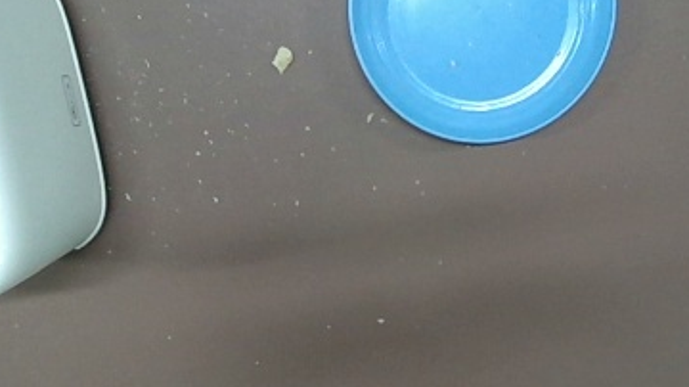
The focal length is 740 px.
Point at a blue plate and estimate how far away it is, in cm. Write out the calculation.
Location: (481, 8)
Endpoints: (349, 5), (615, 5)
Apparent size = 615 - 349 = 266 px
Actual size ≈ 19.9 cm
Distance = focal length × actual size / apparent size = 740 × 19.9 / 266 = 55.4 cm
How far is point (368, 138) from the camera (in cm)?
58.9
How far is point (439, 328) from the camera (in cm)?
61.9
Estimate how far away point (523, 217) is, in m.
0.603
